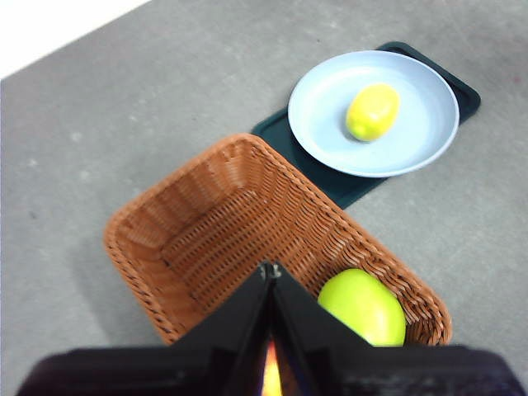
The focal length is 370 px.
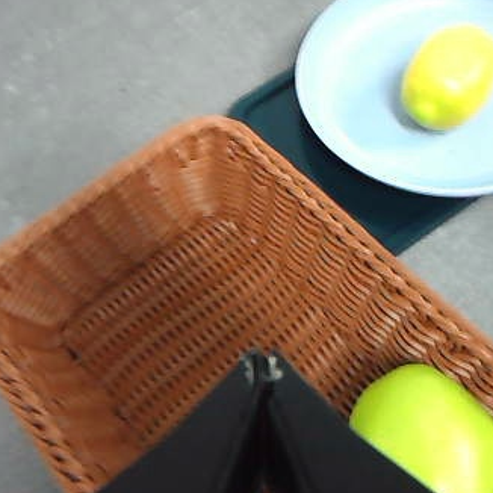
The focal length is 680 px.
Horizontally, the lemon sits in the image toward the right.
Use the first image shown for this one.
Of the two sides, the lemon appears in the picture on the right.
